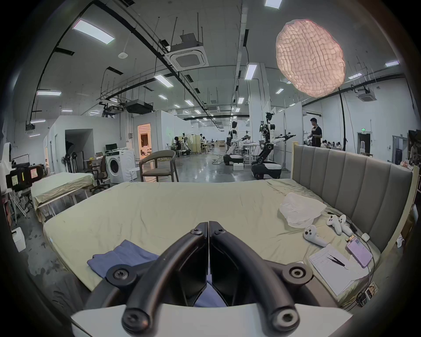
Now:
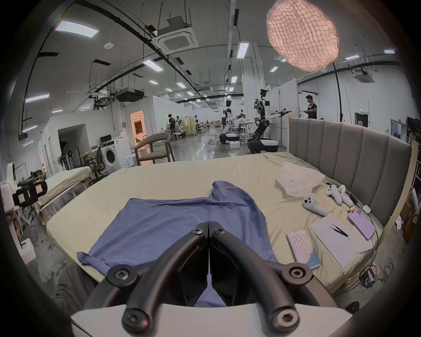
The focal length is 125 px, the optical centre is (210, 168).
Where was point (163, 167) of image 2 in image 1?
[167, 187]
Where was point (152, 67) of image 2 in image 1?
[163, 82]
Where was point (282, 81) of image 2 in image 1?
[287, 103]
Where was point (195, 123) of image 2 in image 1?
[200, 142]
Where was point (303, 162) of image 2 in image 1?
[306, 190]
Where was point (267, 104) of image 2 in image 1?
[272, 128]
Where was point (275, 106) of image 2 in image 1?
[280, 129]
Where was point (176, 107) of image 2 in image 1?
[183, 124]
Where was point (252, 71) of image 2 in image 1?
[258, 93]
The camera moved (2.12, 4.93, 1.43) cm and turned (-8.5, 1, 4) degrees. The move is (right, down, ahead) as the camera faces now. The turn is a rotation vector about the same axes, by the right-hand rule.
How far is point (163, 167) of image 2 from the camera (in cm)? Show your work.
Match in image 1: (167, 187)
Lens distortion: small
Without the rotation = (167, 187) rotated by (8.5, -1, -4) degrees = (166, 171)
Disparity in y = 171 − 167 = 4 px, too small to triangulate
Depth ≈ 111.7 cm
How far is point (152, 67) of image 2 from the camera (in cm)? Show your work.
Match in image 1: (163, 82)
Lens distortion: too large to triangulate
Depth ≈ 339.5 cm
